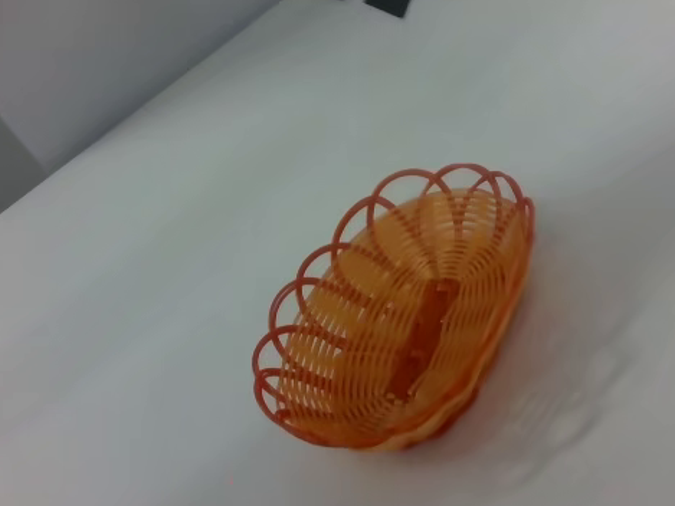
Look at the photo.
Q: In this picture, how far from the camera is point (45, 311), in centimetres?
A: 63.6 centimetres
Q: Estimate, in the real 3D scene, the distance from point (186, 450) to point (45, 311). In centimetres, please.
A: 23.2 centimetres
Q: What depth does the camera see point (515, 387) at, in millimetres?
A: 385 millimetres
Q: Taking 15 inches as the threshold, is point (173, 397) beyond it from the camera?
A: Yes
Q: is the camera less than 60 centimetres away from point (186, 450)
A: Yes
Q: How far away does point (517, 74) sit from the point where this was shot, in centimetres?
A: 57.1 centimetres
